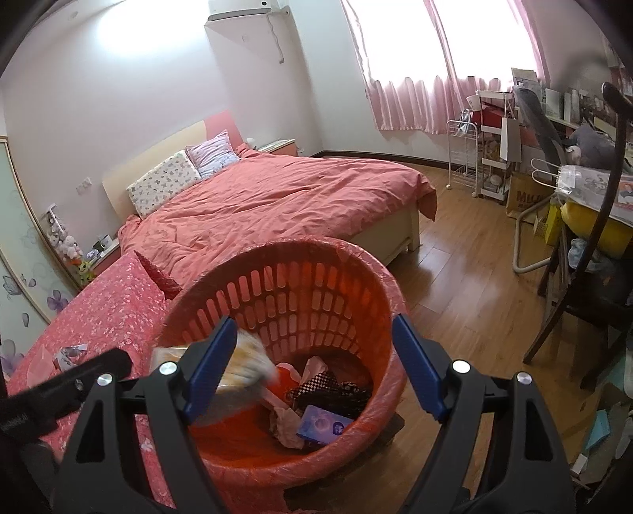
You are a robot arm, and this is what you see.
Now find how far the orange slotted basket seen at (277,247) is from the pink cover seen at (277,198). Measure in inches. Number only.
34.5

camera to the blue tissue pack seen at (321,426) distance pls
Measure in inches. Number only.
11.6

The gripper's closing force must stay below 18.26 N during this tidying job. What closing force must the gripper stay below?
18.26 N

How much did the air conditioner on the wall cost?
Can't tell from the photo.

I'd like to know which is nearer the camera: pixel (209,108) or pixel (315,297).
pixel (315,297)

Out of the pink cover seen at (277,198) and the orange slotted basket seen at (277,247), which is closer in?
orange slotted basket

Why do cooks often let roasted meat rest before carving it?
Resting helps the meat keep more of its juices when it is cut.

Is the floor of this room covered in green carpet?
No, the floor has a brown wood look.

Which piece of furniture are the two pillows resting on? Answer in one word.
Bed

